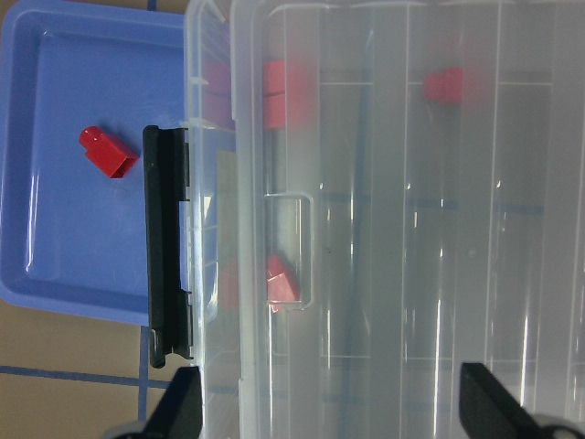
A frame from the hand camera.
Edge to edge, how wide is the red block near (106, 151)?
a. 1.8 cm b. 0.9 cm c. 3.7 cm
c
